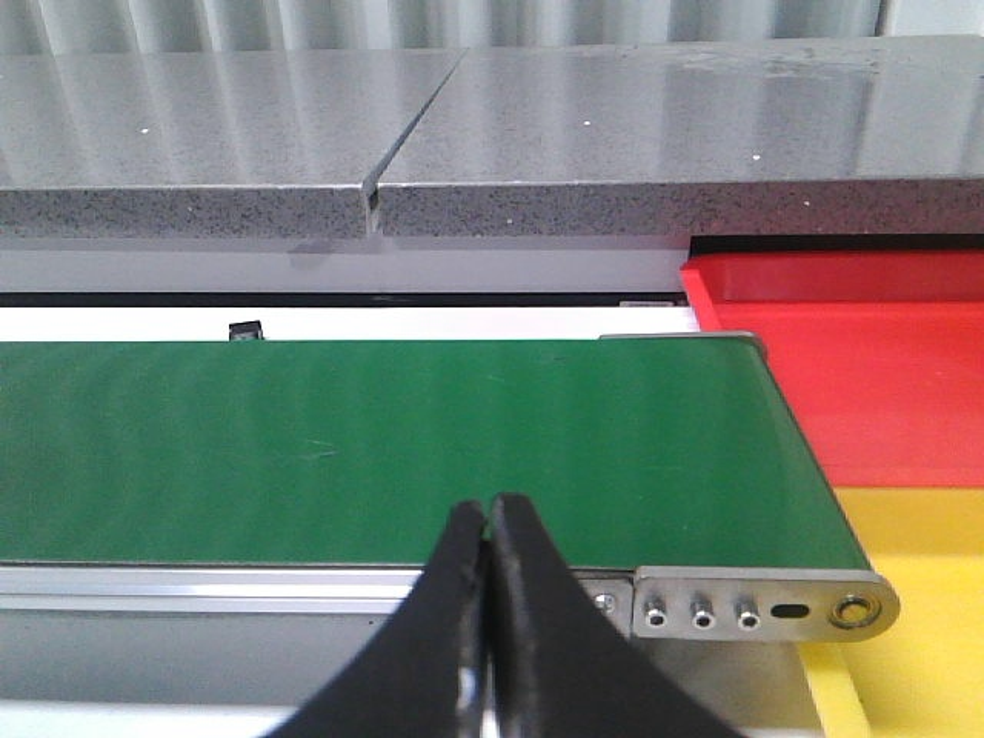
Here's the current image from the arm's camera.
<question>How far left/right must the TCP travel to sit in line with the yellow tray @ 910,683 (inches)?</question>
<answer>5.9 inches to the right</answer>
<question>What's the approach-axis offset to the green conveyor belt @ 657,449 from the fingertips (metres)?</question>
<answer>0.165 metres</answer>
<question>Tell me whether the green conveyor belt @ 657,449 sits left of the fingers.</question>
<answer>no</answer>
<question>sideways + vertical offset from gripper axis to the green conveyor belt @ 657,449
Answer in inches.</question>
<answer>2.4 inches to the right, 2.7 inches down</answer>
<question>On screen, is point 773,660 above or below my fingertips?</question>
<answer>below</answer>
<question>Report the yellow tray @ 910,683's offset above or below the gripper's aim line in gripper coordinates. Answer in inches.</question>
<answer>5.5 inches down</answer>
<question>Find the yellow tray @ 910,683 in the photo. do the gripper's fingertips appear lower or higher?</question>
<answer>higher</answer>
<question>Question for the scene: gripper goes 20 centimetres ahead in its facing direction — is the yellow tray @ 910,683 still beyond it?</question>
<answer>no</answer>
